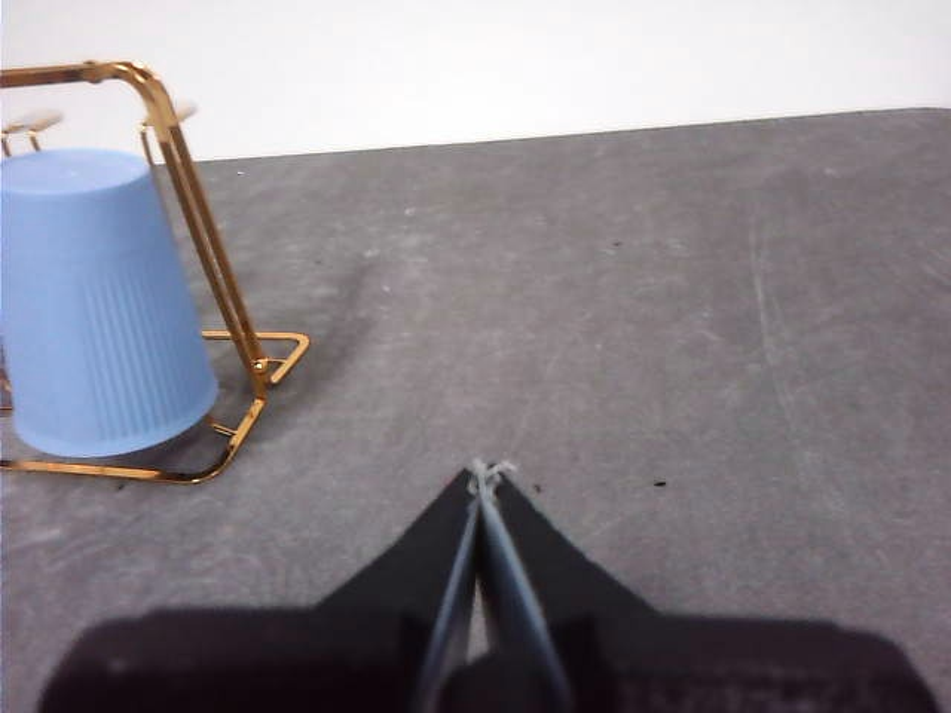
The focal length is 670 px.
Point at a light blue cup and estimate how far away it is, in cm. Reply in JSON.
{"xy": [110, 372], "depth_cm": 26.3}
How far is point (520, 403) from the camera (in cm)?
34.5
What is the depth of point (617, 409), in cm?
33.4
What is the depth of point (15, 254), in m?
0.238
